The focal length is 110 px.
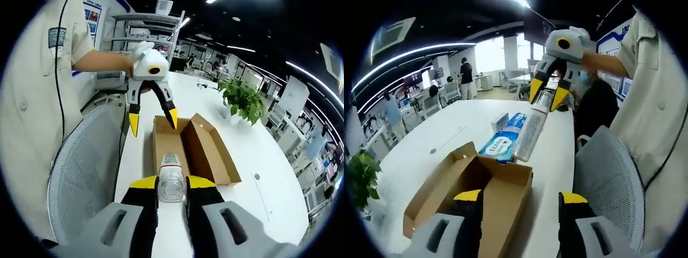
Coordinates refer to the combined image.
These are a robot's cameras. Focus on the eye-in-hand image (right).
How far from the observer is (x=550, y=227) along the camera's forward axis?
0.672ft

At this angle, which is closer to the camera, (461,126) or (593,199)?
(593,199)

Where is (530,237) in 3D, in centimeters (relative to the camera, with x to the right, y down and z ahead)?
(2.2, 22.4, 18.8)

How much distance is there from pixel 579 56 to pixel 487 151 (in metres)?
0.371

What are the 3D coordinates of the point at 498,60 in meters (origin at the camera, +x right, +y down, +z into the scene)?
(-0.946, -3.401, 3.872)

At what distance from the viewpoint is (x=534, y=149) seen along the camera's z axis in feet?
1.396

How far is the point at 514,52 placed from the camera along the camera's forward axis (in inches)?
140.08

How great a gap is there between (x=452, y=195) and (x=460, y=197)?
17.8cm

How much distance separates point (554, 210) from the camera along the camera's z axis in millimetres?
240

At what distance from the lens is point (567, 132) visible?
1.669 ft

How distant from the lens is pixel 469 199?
0.263ft

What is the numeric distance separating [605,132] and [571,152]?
160 mm

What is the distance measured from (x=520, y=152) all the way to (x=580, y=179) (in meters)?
0.267

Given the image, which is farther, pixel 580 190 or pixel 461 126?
pixel 461 126

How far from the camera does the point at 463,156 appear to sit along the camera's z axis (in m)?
0.333

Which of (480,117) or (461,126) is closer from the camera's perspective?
(461,126)

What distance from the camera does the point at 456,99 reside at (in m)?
2.764
